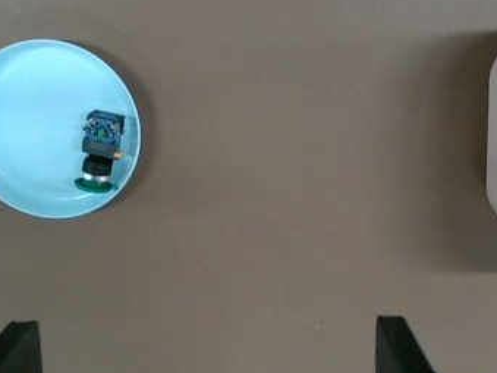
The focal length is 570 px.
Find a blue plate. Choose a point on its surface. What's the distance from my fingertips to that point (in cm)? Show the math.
Where the fingertips would meet: at (212, 328), depth ≈ 16.4 cm
Blue plate: at (27, 103), depth ≈ 57.6 cm
Ahead = object depth - fingertip depth = 57.6 - 16.4 = 41.2 cm
Right of the fingertips ≈ -21.4 cm
Down from the fingertips ≈ -7.2 cm
Total distance = √(ahead² + right² + down²) = √(41.2² + (-21.4)² + (-7.2)²) = 47.0 cm
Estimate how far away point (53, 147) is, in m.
0.58
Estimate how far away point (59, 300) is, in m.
0.62
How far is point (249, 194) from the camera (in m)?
0.59
